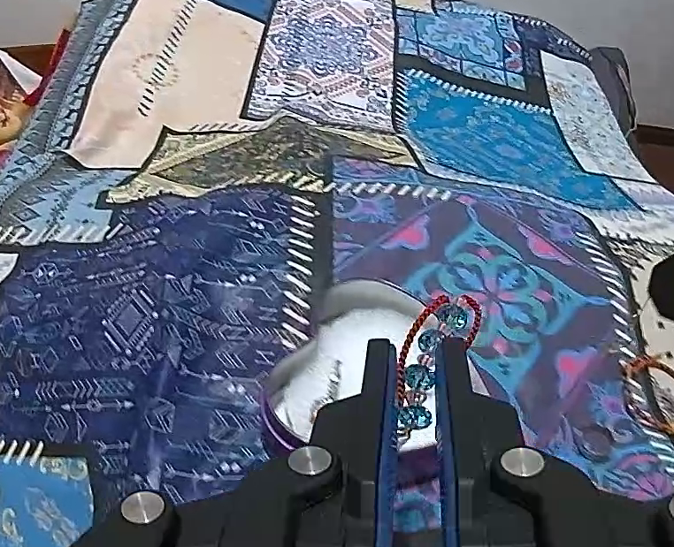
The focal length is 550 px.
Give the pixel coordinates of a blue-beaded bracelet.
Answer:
[425, 358]

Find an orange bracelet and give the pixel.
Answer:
(662, 398)

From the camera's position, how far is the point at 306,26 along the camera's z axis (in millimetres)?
652

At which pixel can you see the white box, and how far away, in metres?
(330, 358), 0.246 metres

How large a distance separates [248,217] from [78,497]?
185 mm

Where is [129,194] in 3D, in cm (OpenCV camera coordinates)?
(-14.5, -5.1, 35.5)

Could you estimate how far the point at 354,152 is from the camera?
0.419 metres

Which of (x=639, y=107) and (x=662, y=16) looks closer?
(x=662, y=16)

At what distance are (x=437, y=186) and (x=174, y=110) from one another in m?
0.291

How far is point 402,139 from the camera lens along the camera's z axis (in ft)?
1.622

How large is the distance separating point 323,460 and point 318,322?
17.5 centimetres

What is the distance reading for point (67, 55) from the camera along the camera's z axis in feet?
1.676

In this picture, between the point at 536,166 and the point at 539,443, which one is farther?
the point at 536,166

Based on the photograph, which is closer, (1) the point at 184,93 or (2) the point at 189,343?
(2) the point at 189,343

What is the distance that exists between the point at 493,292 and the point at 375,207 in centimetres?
9.3

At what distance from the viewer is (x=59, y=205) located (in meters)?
0.348

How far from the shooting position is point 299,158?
1.263ft

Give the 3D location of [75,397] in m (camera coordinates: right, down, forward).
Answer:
(-0.134, 0.065, 0.250)

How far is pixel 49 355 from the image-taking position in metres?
0.260

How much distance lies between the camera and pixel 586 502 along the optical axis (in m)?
0.066
